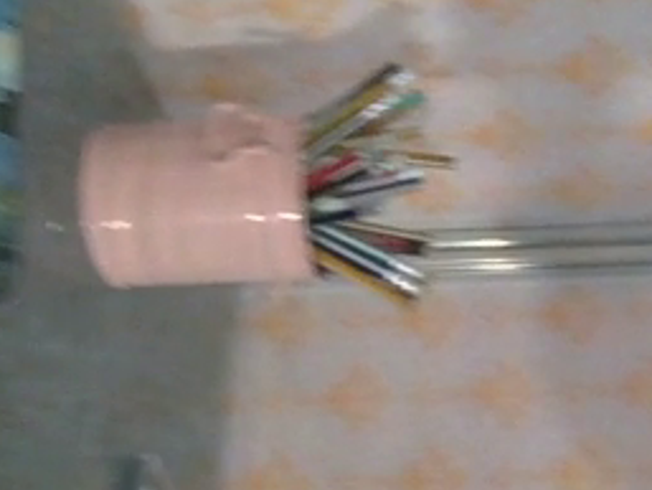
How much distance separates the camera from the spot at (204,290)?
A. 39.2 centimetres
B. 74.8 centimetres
B.
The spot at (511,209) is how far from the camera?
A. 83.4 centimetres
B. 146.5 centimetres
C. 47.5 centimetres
A.
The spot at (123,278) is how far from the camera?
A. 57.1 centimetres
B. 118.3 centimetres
A.
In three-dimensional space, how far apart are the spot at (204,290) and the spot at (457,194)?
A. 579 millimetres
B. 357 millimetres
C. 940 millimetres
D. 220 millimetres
D.
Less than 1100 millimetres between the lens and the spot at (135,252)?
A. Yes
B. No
A.
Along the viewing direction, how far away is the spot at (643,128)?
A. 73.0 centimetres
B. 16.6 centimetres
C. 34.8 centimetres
A.
